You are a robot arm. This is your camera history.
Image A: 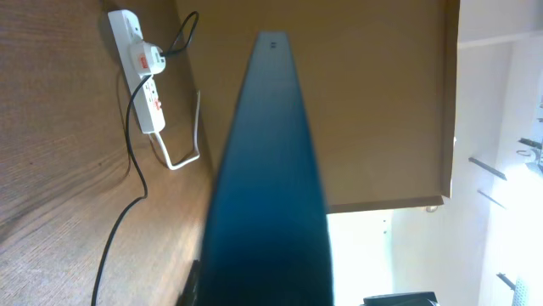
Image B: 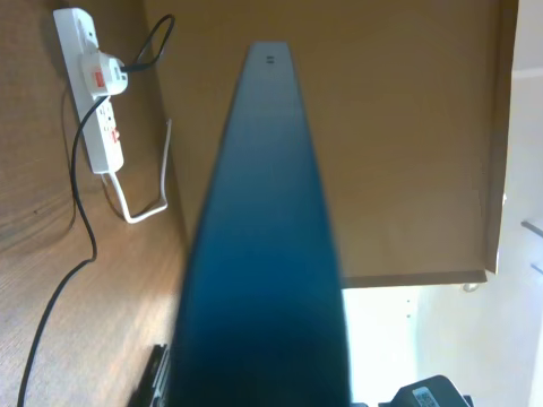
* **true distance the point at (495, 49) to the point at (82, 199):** 2.8 feet
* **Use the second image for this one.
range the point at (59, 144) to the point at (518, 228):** 10.9 feet
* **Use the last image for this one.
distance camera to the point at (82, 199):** 1.5 feet
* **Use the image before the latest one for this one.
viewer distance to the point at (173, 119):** 2.1 feet
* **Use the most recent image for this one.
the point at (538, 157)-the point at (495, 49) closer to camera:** the point at (495, 49)
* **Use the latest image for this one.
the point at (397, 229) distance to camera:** 3.0 feet
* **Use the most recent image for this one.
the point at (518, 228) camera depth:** 9.5 feet
